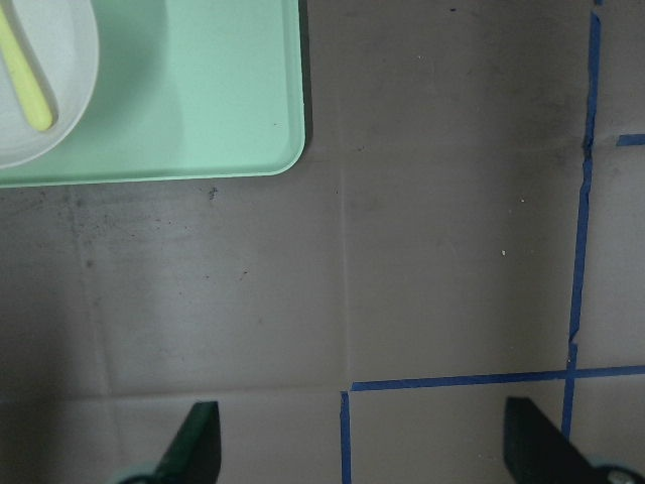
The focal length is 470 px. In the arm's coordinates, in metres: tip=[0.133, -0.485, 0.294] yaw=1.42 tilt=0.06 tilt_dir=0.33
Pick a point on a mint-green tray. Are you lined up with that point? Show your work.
Mint-green tray: at (198, 98)
Going straight down, the gripper lands at: (331, 256)
Gap right in the picture ≈ -0.114 m
Gap up in the picture ≈ 0.147 m
Picture right, in the arm's axes = (cos(yaw), sin(yaw)) = (cos(1.42), sin(1.42)) = (0.150, 0.989)
Picture up, in the arm's axes = (-sin(yaw), cos(yaw)) = (-0.989, 0.150)
Move = gap right × picture right + gap up × picture up = -0.114 × (0.150, 0.989) + 0.147 × (-0.989, 0.150) = (-0.162, -0.091) m
New position = tip + move = (0.133, -0.485) + (-0.162, -0.091) = (-0.029, -0.576) m
Length of the move = √((-0.162)² + (-0.091)²) = 0.186 m
Lined up (within 0.02 m)? 0.186 ≥ 0.02, so no
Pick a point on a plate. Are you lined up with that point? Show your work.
Plate: at (58, 27)
Going straight down, the gripper lands at: (331, 256)
Gap right in the picture ≈ -0.228 m
Gap up in the picture ≈ 0.207 m
Picture right, in the arm's axes = (cos(yaw), sin(yaw)) = (cos(1.42), sin(1.42)) = (0.150, 0.989)
Picture up, in the arm's axes = (-sin(yaw), cos(yaw)) = (-0.989, 0.150)
Move = gap right × picture right + gap up × picture up = -0.228 × (0.150, 0.989) + 0.207 × (-0.989, 0.150) = (-0.239, -0.194) m
New position = tip + move = (0.133, -0.485) + (-0.239, -0.194) = (-0.106, -0.679) m
Length of the move = √((-0.239)² + (-0.194)²) = 0.308 m
Lined up (within 0.02 m)? 0.308 ≥ 0.02, so no
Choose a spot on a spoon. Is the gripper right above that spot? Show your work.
Spoon: at (36, 110)
Going straight down, the gripper lands at: (331, 256)
Gap right in the picture ≈ -0.252 m
Gap up in the picture ≈ 0.139 m
Picture right, in the arm's axes = (cos(yaw), sin(yaw)) = (cos(1.42), sin(1.42)) = (0.150, 0.989)
Picture up, in the arm's axes = (-sin(yaw), cos(yaw)) = (-0.989, 0.150)
Move = gap right × picture right + gap up × picture up = -0.252 × (0.150, 0.989) + 0.139 × (-0.989, 0.150) = (-0.175, -0.228) m
New position = tip + move = (0.133, -0.485) + (-0.175, -0.228) = (-0.042, -0.713) m
Length of the move = √((-0.175)² + (-0.228)²) = 0.287 m
Lined up (within 0.02 m)? 0.287 ≥ 0.02, so no
